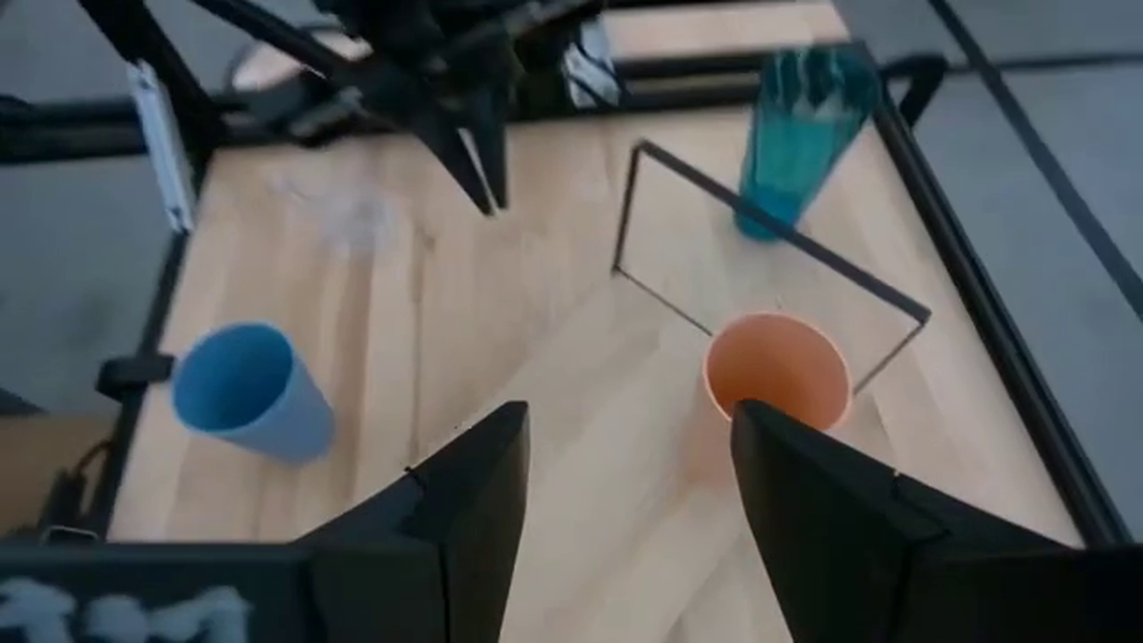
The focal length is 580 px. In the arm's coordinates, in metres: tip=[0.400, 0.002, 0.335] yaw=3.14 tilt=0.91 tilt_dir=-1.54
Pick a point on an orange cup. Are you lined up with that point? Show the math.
Orange cup: pixel (775, 363)
Where the gripper would land if lowered vertically: (607, 599)
Error right in the picture ~ 0.100 m
Error up in the picture ~ 0.116 m
Picture right, in the arm's axes = (cos(yaw), sin(yaw)) = (cos(3.14), sin(3.14)) = (-1.000, 0.002)
Picture up, in the arm's axes = (-sin(yaw), cos(yaw)) = (-0.002, -1.000)
Move = error right * picture right + error up * picture up = 0.100 * (-1.000, 0.002) + 0.116 * (-0.002, -1.000) = (-0.100, -0.116) m
Goal = tip + move = (0.400, 0.002) + (-0.100, -0.116) = (0.300, -0.114) m
Distance to move = sqrt((-0.100)**2 + (-0.116)**2) = 0.153 m
Lined up (within 0.02 m)? 0.153 >= 0.02, so no
